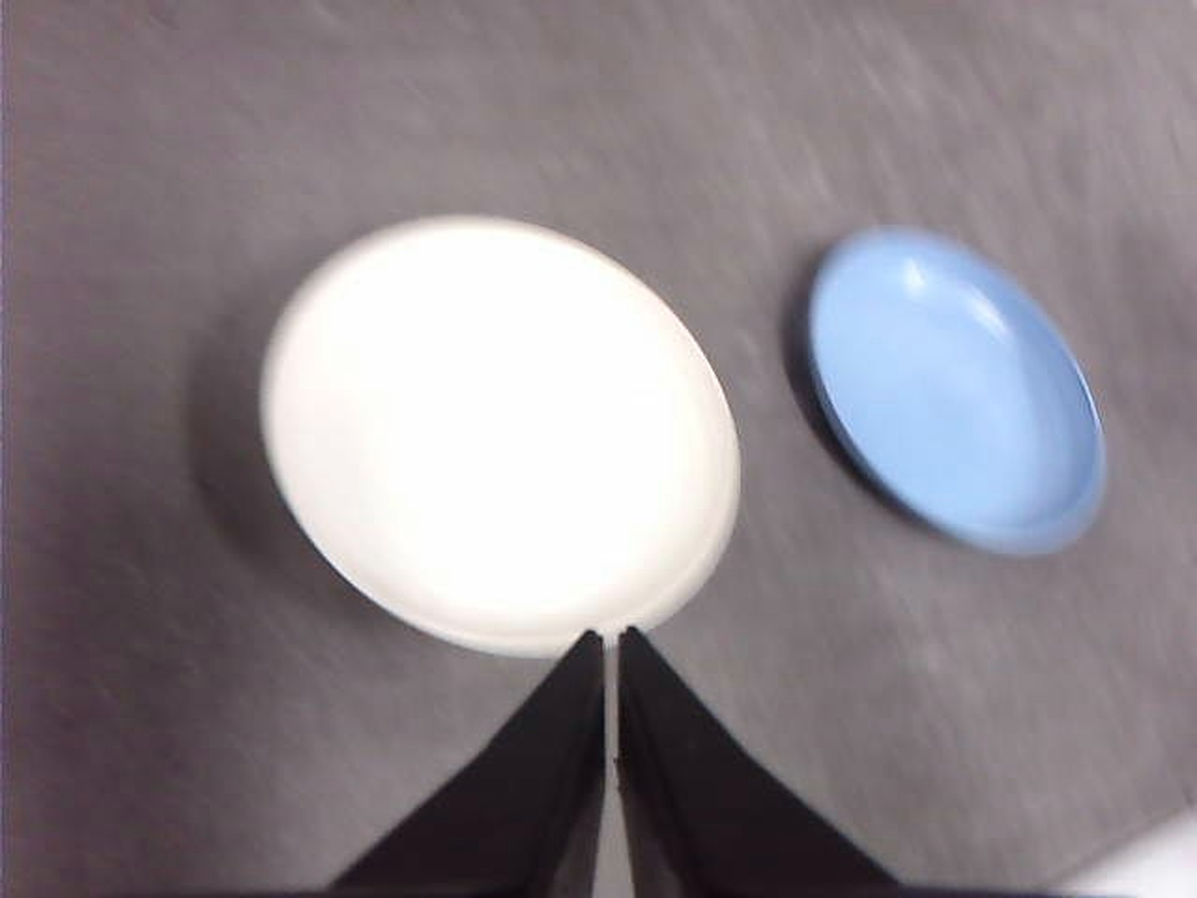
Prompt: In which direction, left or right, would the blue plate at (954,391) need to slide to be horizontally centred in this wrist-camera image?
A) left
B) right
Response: A

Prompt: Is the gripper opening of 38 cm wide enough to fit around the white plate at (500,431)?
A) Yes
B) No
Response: A

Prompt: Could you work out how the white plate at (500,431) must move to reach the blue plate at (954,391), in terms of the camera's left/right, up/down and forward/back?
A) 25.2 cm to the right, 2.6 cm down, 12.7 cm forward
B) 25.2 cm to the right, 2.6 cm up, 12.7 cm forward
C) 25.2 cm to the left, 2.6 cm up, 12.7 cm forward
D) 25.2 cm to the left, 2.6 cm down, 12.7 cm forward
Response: B

